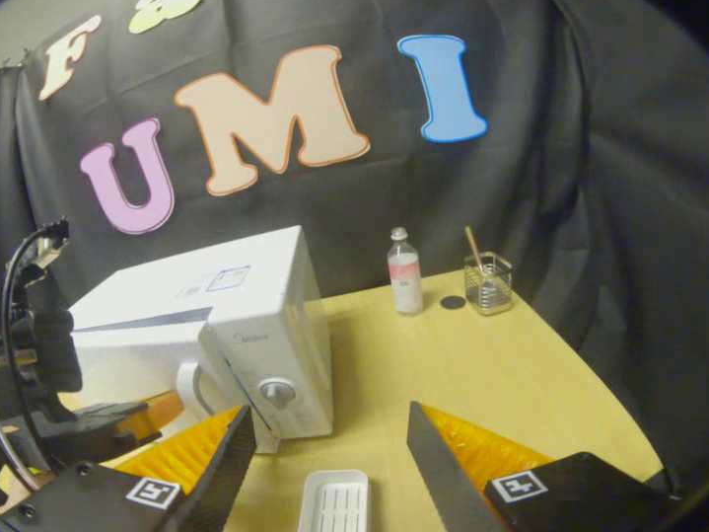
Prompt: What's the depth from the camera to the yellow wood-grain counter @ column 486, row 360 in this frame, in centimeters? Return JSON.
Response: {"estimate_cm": 47}

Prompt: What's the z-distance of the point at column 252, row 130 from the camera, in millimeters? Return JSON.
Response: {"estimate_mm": 586}

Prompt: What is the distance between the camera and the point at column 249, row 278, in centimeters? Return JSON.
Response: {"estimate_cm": 35}

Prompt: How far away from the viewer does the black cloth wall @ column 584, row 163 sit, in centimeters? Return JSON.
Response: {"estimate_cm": 60}

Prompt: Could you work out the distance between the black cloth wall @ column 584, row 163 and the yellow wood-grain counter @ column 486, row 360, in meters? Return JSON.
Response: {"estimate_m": 0.62}

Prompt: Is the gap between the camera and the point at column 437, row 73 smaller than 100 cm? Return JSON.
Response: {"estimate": true}

